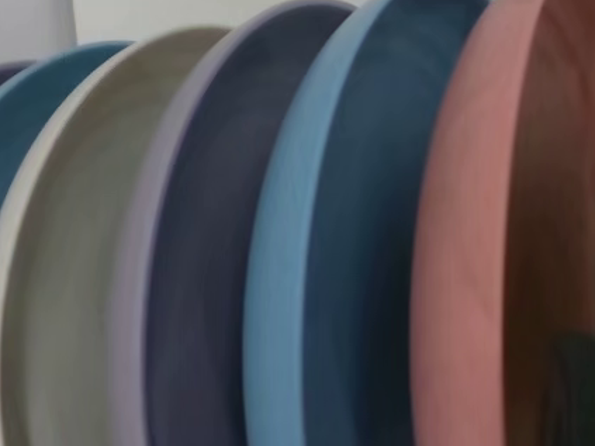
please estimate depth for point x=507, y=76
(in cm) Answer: 15.1 cm
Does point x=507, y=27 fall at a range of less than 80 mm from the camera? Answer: no
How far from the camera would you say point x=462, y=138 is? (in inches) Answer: 5.9 in
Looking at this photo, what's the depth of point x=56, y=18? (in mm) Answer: 436 mm
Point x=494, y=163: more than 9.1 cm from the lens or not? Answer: yes
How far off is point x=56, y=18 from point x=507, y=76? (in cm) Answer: 33.4 cm
